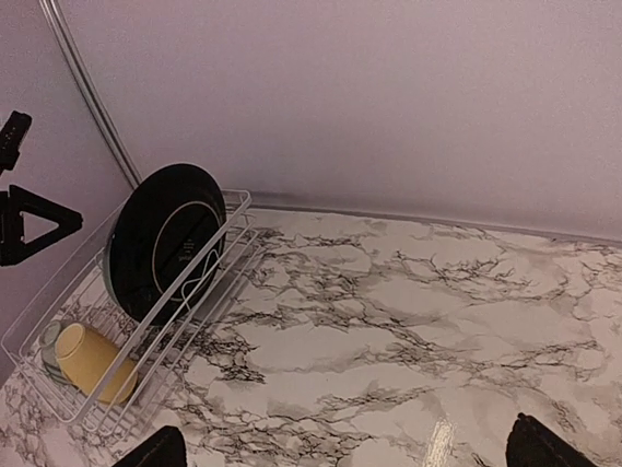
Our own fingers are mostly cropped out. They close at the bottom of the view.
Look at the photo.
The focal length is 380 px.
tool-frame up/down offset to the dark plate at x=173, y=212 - 5.0 cm down.
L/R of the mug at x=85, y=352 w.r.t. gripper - Left.
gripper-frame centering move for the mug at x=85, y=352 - 30.6 cm left and 17.6 cm down.
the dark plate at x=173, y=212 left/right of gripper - Left.
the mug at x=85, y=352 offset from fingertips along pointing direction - 22.7 cm.
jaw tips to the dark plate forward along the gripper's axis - 35.3 cm.
